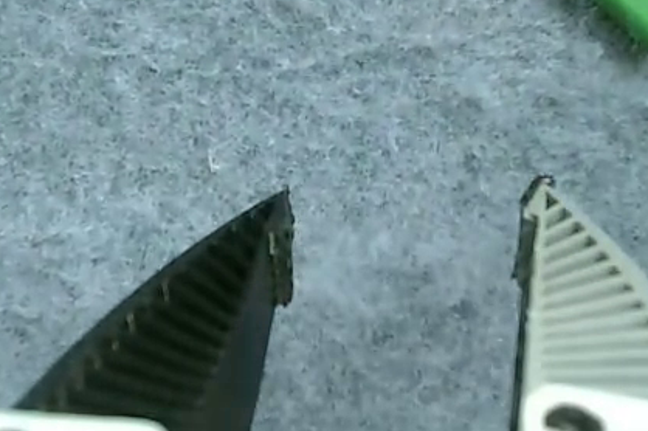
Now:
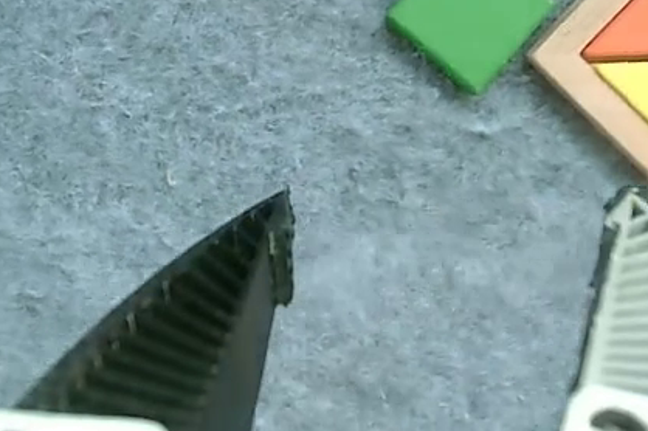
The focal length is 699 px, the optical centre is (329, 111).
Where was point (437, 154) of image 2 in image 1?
[594, 138]
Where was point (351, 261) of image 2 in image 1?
[461, 283]
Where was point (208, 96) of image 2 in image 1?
[267, 46]
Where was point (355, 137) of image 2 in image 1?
[477, 110]
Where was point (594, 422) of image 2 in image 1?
on the gripper
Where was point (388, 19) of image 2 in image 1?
out of view
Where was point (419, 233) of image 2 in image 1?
hidden
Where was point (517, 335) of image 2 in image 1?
out of view
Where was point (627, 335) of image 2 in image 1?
on the gripper
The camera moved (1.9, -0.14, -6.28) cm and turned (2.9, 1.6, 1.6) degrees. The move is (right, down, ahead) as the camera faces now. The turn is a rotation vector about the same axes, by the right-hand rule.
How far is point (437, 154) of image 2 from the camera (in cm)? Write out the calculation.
Same point in image 1: (594, 138)
Lens distortion: small
With the camera's turn undone = (594, 138) rotated by (-2.9, -1.6, -1.6) degrees = (574, 166)
Shift in x = 574 - 437 = 137 px
Pixels from centre = 574 - 329 = 245 px
Depth = (focal length × move right - pixels from centre × move ahead) / shift = (699 × 1.9 - 245 × (-6.28)) / 137 = (1328.1 - (-1538.6)) / 137 = 2866.7 / 137 = 20.9 cm
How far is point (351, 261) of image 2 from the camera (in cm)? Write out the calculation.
Same point in image 1: (461, 283)
Lens distortion: small
With the camera's turn undone = (461, 283) rotated by (-2.9, -1.6, -1.6) degrees = (448, 317)
Shift in x = 448 - 351 = 97 px
Pixels from centre = 448 - 329 = 119 px
Depth = (focal length × move right - pixels from centre × move ahead) / shift = (699 × 1.9 - 119 × (-6.28)) / 97 = (1328.1 - (-747.32)) / 97 = 2075.42 / 97 = 21.4 cm
